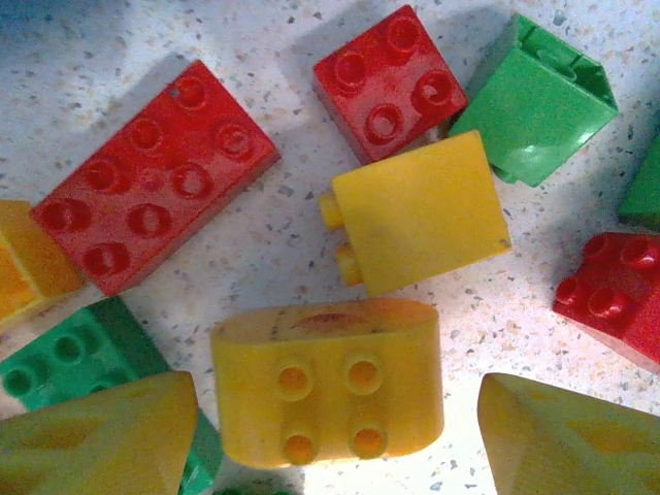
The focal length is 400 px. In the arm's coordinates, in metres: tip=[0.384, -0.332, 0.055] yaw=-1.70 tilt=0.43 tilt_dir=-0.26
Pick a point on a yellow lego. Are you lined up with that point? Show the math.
Yellow lego: pixel (322, 382)
Going straight down, the gripper lands at: (335, 393)
Error right in the image ≈ -0.003 m
Error up in the image ≈ 0.003 m
Image right, in the arm's axes = (cos(yaw), sin(yaw)) = (cos(-1.70), sin(-1.70)) = (-0.129, -0.992)
Image up, in the arm's axes = (-sin(yaw), cos(yaw)) = (0.992, -0.129)
Move = error right × image right + error up × image up = -0.003 × (-0.129, -0.992) + 0.003 × (0.992, -0.129) = (0.003, 0.003) m
Target = tip + move = (0.384, -0.332) + (0.003, 0.003) = (0.387, -0.329) m
Length of the move = √(0.003² + 0.003²) = 0.004 m
Lined up (within 0.02 m)? 0.004 < 0.02, so yes
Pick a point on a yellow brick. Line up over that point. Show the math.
Yellow brick: pixel (420, 211)
Going straight down, the gripper lands at: (335, 393)
Error right in the image ≈ 0.021 m
Error up in the image ≈ 0.043 m
Image right, in the arm's axes = (cos(yaw), sin(yaw)) = (cos(-1.70), sin(-1.70)) = (-0.129, -0.992)
Image up, in the arm's axes = (-sin(yaw), cos(yaw)) = (0.992, -0.129)
Move = error right × image right + error up × image up = 0.021 × (-0.129, -0.992) + 0.043 × (0.992, -0.129) = (0.040, -0.026) m
Target = tip + move = (0.384, -0.332) + (0.040, -0.026) = (0.424, -0.358) m
Length of the move = √(0.040² + (-0.026)²) = 0.048 m
Lined up to begin with (within 0.02 m)? 0.048 ≥ 0.02, so no
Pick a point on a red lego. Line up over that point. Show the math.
Red lego: pixel (191, 150)
Going straight down, the gripper lands at: (335, 393)
Error right in the image ≈ -0.038 m
Error up in the image ≈ 0.060 m
Image right, in the arm's axes = (cos(yaw), sin(yaw)) = (cos(-1.70), sin(-1.70)) = (-0.129, -0.992)
Image up, in the arm's axes = (-sin(yaw), cos(yaw)) = (0.992, -0.129)
Move = error right × image right + error up × image up = -0.038 × (-0.129, -0.992) + 0.060 × (0.992, -0.129) = (0.064, 0.030) m
Target = tip + move = (0.384, -0.332) + (0.064, 0.030) = (0.448, -0.302) m
Length of the move = √(0.064² + 0.030²) = 0.071 m
Lined up to begin with (within 0.02 m)? 0.071 ≥ 0.02, so no
